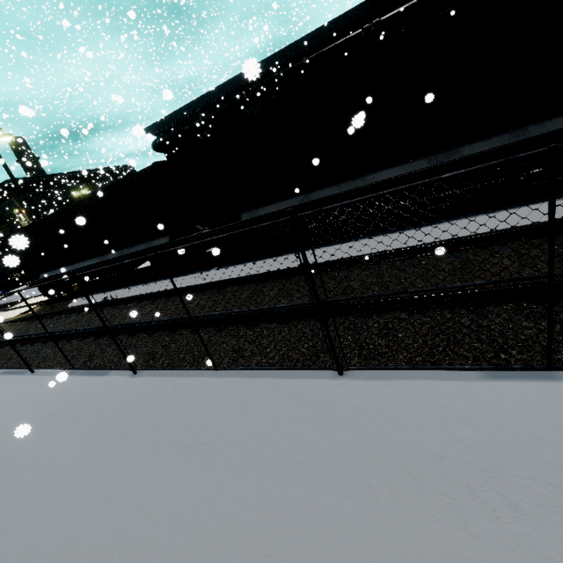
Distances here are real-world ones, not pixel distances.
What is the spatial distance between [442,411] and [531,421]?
67 cm

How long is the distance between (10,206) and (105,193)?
174 feet

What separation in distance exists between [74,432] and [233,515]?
11.0ft

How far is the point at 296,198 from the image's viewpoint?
8.25 meters

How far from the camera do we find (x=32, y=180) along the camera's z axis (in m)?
45.4

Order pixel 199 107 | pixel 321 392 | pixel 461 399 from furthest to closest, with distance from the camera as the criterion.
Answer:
pixel 199 107 → pixel 321 392 → pixel 461 399

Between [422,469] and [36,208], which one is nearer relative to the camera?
[422,469]

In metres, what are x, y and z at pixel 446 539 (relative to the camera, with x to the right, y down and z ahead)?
(1.27, 1.99, 2.17)

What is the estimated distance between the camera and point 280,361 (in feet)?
14.1

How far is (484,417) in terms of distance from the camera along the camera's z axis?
2.61 m

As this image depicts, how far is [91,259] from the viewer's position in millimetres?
13039

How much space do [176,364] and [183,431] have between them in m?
1.45

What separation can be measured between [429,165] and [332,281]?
3652 mm

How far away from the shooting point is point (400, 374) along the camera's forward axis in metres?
3.37

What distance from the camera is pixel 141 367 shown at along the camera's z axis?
5633mm

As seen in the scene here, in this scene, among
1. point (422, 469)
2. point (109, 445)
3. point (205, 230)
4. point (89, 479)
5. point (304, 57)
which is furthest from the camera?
point (304, 57)

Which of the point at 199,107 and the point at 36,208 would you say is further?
the point at 36,208

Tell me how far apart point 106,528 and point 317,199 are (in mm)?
7579

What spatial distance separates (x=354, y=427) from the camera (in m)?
3.14

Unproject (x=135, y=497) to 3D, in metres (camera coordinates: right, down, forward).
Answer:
(-1.78, 2.62, 3.41)

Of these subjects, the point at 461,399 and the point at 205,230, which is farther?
the point at 205,230

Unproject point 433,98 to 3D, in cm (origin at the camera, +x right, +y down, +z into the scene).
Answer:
(306, -370, 567)

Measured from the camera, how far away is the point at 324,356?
404cm
